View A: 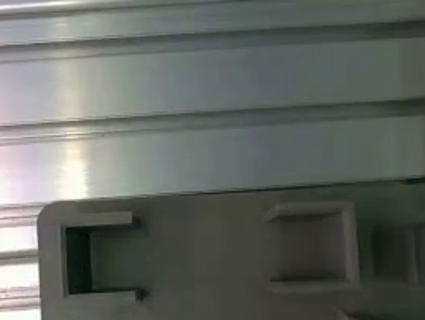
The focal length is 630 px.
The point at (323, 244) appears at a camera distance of 29.5 centimeters.
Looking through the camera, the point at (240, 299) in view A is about 29.4 centimeters away.
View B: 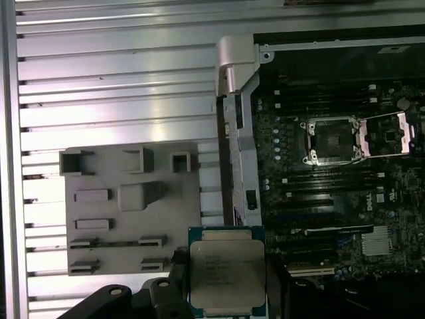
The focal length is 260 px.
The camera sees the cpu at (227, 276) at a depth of 14.4 centimeters.
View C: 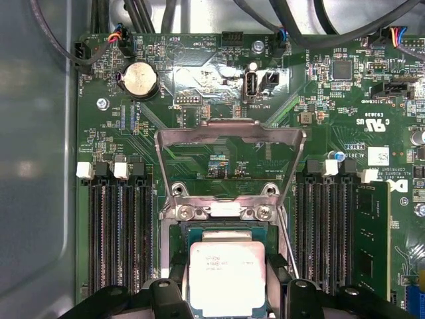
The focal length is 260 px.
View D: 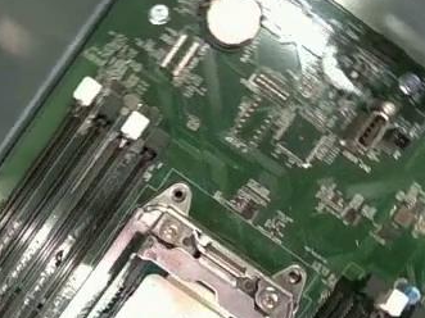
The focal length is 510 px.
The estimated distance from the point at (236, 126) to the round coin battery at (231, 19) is 4.1 centimeters.
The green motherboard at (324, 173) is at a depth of 20.8 centimeters.
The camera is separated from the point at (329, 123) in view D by 20.7 centimeters.
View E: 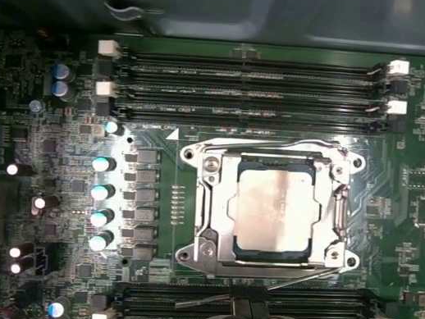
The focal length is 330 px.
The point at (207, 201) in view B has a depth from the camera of 42.9 centimeters.
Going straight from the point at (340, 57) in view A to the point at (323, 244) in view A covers 9.4 centimeters.
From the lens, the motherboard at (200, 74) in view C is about 16.3 centimeters away.
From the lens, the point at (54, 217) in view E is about 18.0 centimeters away.
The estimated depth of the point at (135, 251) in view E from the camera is 17.4 centimeters.
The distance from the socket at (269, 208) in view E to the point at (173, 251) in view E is 5.9 centimeters.
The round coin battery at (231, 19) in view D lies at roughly 19.4 centimeters from the camera.
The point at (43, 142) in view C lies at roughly 13.6 centimeters from the camera.
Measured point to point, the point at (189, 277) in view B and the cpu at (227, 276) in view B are 2.1 centimeters apart.
